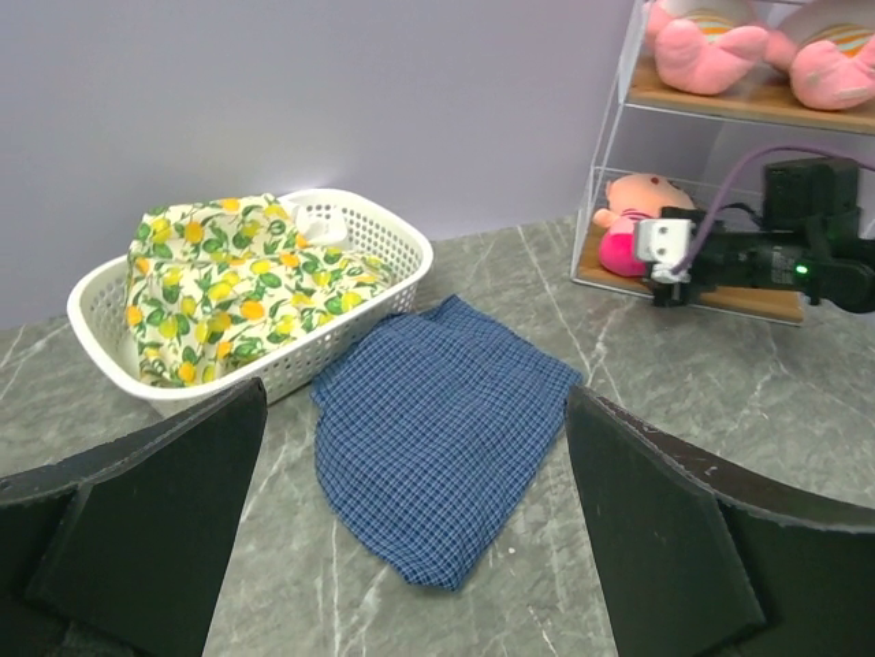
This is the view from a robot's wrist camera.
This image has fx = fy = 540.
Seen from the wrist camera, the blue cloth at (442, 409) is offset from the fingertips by 1.0 centimeters right.
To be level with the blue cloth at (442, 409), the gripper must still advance 18.1 centimeters.
